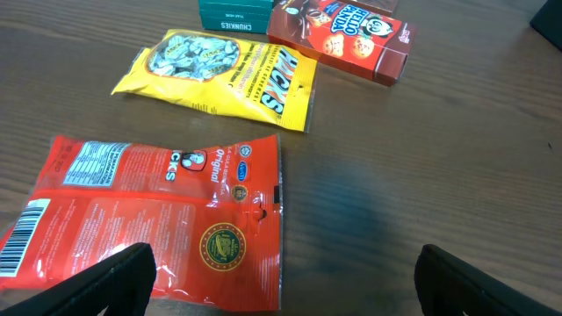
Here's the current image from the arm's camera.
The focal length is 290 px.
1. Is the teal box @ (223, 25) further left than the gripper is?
Yes.
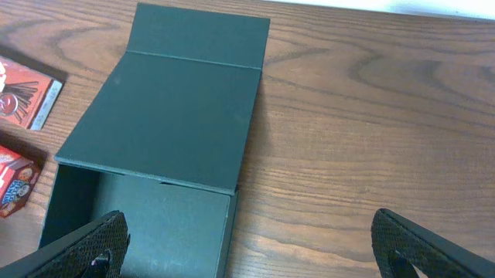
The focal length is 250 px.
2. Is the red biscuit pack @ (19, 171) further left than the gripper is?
Yes.
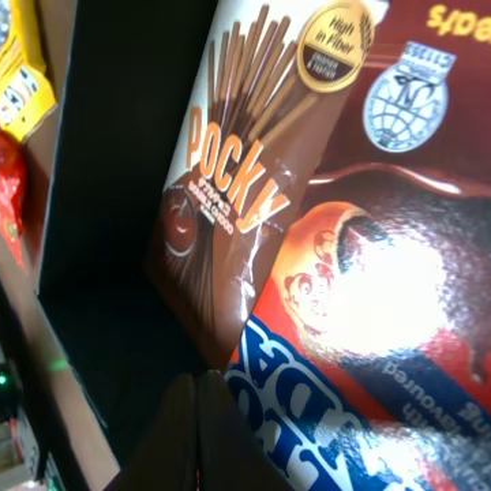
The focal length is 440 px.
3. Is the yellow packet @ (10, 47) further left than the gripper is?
Yes.
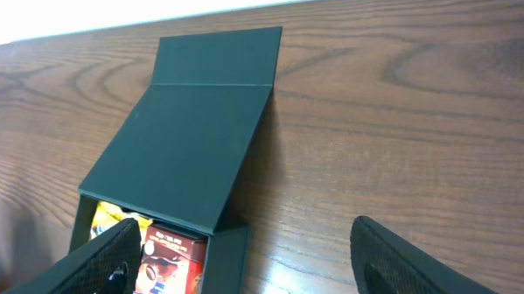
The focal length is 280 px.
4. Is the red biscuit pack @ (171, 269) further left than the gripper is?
Yes.
